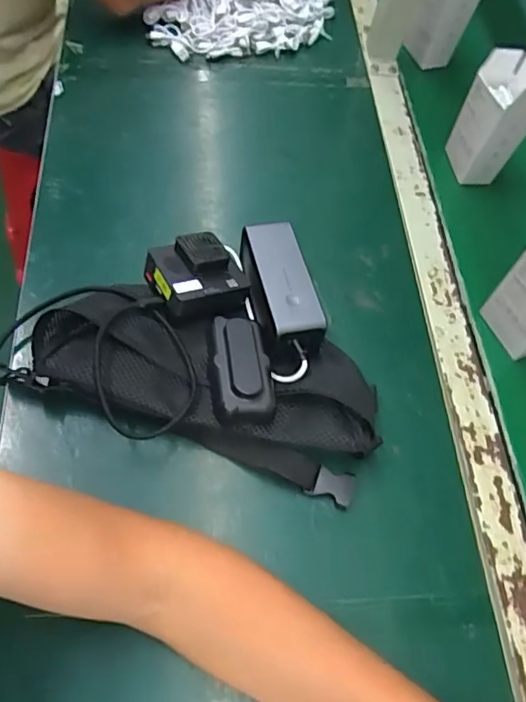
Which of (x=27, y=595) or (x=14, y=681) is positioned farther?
(x=14, y=681)

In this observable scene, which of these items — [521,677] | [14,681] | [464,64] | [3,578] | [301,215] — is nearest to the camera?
[3,578]

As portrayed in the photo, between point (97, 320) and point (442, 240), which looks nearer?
point (97, 320)

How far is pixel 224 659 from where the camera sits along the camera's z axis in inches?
14.05

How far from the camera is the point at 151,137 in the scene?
636 millimetres

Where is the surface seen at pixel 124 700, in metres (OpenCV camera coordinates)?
(-0.098, 0.248, 0.381)

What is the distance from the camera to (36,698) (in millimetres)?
373

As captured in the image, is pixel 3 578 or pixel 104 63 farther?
pixel 104 63

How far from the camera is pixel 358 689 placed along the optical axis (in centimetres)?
34.8

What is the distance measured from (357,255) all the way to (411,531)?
287 millimetres

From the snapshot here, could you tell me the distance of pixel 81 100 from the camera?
0.666m

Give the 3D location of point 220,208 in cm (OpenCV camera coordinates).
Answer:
(-4.7, -15.4, 60.9)

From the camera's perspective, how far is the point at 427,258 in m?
0.604

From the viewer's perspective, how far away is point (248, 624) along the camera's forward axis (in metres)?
0.352

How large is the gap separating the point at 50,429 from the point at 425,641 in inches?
13.70

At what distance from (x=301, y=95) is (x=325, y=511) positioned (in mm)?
503

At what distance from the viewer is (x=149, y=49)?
2.312ft

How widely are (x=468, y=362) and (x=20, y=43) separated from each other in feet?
2.607

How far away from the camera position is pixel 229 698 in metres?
0.391

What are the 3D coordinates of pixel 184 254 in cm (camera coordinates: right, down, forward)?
(-7.2, -8.7, 50.1)

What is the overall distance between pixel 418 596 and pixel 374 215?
388 millimetres

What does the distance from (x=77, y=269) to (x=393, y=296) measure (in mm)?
321

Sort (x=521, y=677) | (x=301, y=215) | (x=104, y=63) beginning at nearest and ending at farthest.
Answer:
(x=521, y=677) → (x=301, y=215) → (x=104, y=63)
